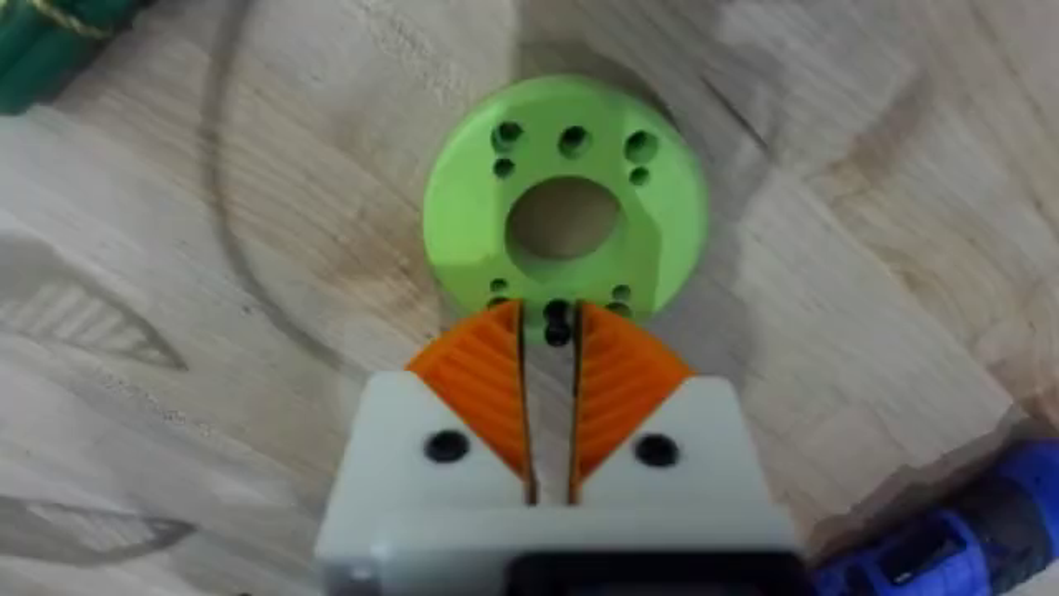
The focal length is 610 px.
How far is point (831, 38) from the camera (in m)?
0.180
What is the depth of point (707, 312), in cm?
22.6
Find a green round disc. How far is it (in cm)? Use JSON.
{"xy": [560, 126], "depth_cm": 17.0}
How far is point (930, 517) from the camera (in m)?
0.261
